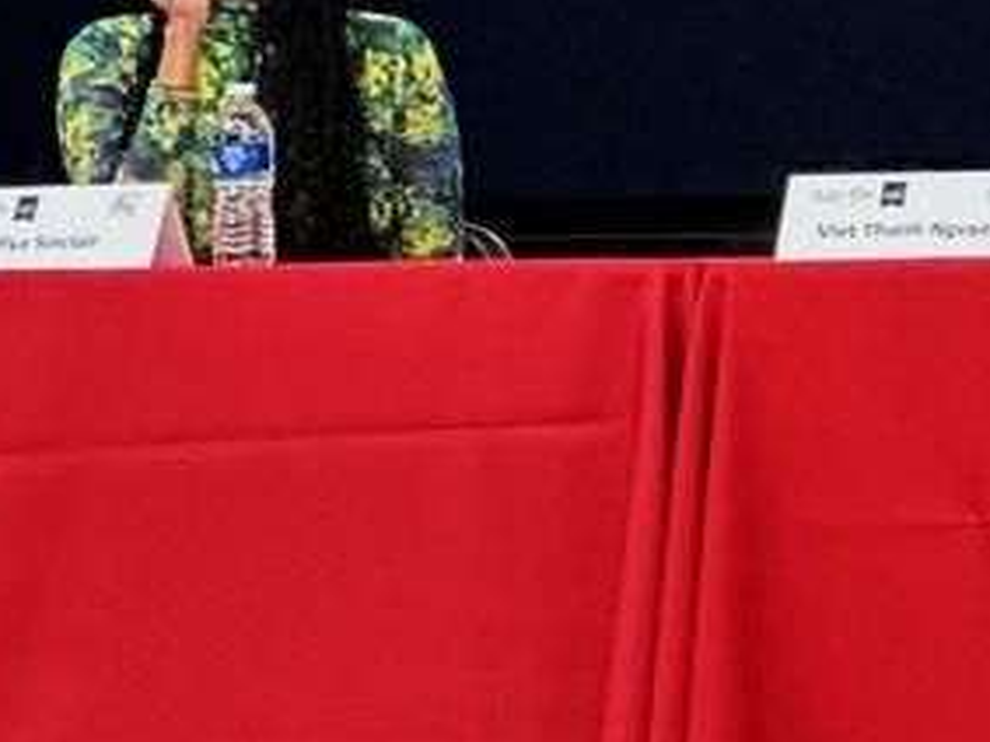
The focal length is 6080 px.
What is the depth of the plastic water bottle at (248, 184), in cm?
548.7
